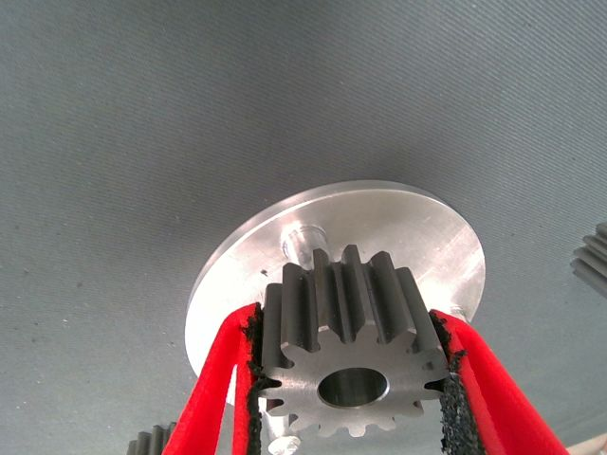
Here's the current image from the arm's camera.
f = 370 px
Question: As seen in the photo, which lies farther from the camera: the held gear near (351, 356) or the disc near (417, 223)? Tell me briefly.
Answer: The disc sits farther back.

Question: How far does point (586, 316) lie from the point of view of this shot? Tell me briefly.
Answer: Its depth is about 220 millimeters.

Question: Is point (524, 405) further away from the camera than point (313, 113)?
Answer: No

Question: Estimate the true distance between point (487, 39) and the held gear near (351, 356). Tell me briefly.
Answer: Somewhere around 108 millimeters.

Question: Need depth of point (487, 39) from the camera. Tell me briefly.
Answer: Point (487, 39) sits about 116 millimeters away.

